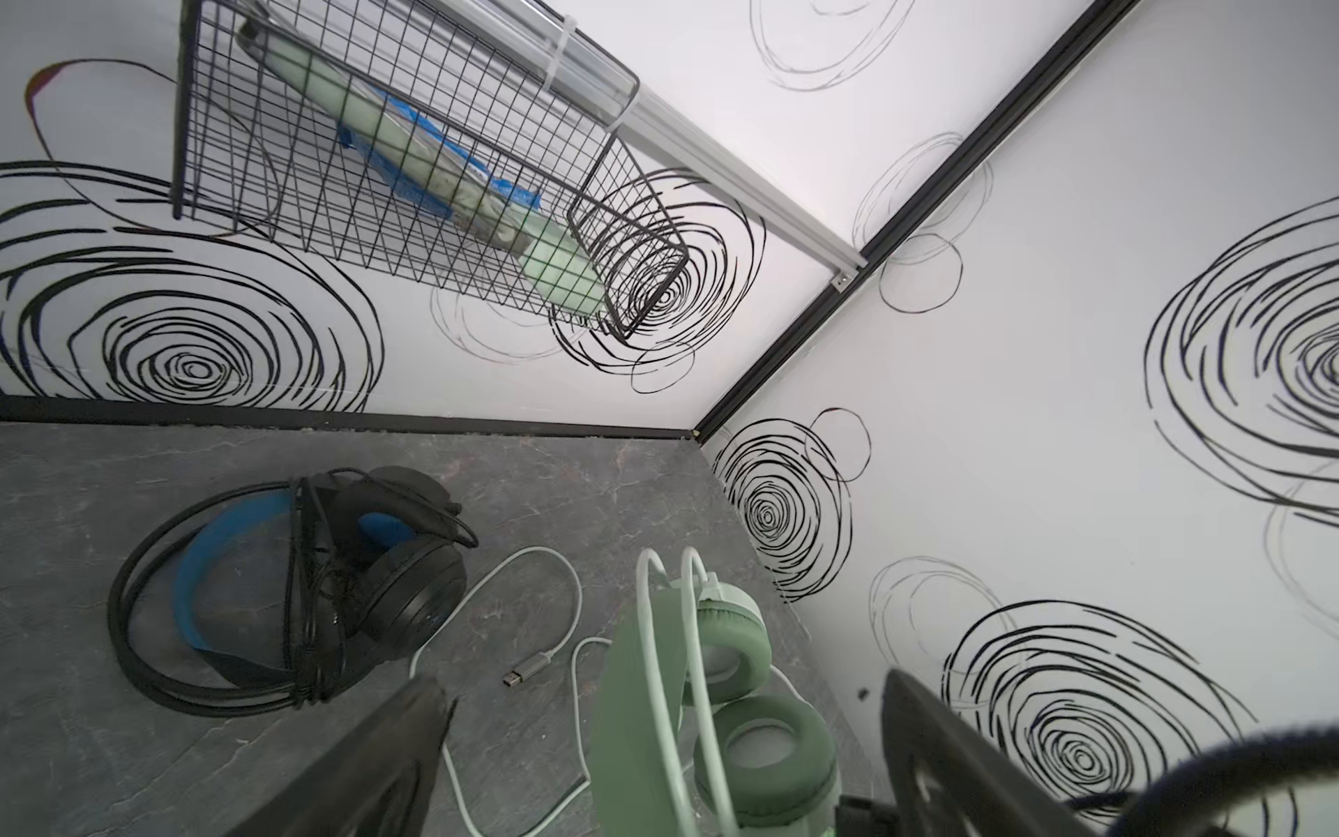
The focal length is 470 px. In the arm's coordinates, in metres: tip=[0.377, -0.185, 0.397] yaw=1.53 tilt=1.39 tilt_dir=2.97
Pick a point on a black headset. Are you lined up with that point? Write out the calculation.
Black headset: at (409, 587)
Going straight down, the gripper lands: below the image
Offset right in the image ≈ -0.029 m
Offset up in the image ≈ 0.168 m
Image right, in the arm's axes = (cos(yaw), sin(yaw)) = (cos(1.53), sin(1.53)) = (0.041, 0.999)
Image up, in the arm's axes = (-sin(yaw), cos(yaw)) = (-0.999, 0.041)
Move = offset right × image right + offset up × image up = -0.029 × (0.041, 0.999) + 0.168 × (-0.999, 0.041) = (-0.169, -0.022) m
New position = tip + move = (0.377, -0.185) + (-0.169, -0.022) = (0.208, -0.207) m
Distance to move = √((-0.169)² + (-0.022)²) = 0.170 m
Lined up (within 0.02 m)? 0.170 ≥ 0.02, so no
